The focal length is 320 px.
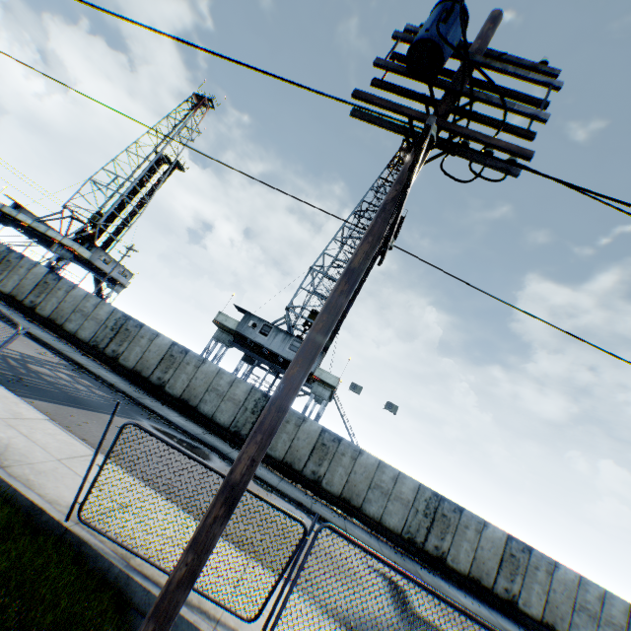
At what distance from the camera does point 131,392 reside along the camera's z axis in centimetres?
1700

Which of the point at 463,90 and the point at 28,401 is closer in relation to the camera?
the point at 463,90

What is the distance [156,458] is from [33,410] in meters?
3.89

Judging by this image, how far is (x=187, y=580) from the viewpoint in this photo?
2.51 meters

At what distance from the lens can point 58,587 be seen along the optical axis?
4180 millimetres

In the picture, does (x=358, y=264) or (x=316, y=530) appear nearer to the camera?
(x=358, y=264)

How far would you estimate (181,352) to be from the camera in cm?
2025

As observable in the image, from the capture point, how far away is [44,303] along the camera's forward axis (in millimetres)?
21625

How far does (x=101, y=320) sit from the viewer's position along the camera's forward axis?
21.1 metres

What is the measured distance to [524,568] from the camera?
1608cm

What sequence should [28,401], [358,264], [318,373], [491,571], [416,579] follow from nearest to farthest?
[358,264] → [416,579] → [28,401] → [491,571] → [318,373]

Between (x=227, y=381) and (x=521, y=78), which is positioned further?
(x=227, y=381)

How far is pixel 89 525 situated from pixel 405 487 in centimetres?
1601

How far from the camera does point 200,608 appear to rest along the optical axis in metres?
5.24

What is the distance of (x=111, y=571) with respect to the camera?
514 centimetres

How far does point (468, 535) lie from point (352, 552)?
7963 mm

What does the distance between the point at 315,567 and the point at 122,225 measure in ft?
153

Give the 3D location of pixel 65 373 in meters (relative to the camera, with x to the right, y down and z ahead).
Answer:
(-11.57, 2.67, 14.61)

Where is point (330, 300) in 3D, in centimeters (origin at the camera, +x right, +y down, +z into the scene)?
(16, -16, 326)

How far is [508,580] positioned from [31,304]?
3299 centimetres

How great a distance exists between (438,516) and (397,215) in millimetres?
18670

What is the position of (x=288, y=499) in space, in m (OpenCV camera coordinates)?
(-1.26, 8.56, 14.69)

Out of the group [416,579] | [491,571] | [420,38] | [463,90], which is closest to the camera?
[420,38]
